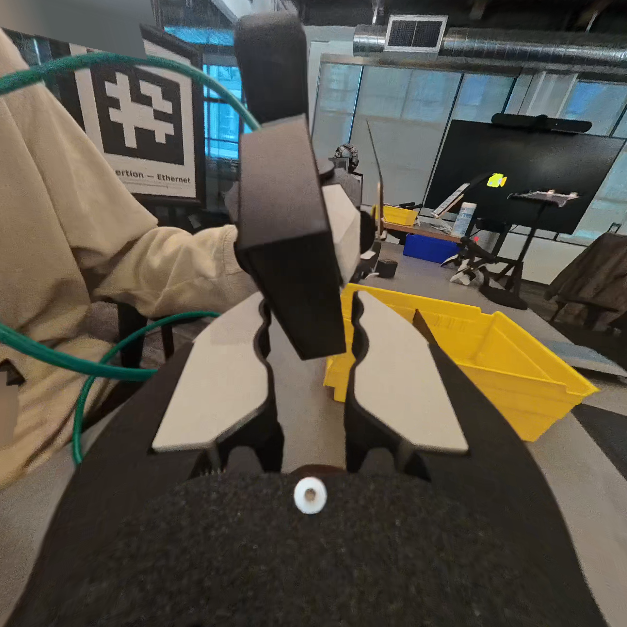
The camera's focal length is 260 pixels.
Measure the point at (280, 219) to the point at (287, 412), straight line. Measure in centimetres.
29.0
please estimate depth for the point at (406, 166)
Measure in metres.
4.495
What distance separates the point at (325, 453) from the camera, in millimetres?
282
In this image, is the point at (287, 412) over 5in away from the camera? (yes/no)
yes
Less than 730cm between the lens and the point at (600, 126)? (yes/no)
yes
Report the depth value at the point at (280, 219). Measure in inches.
2.9
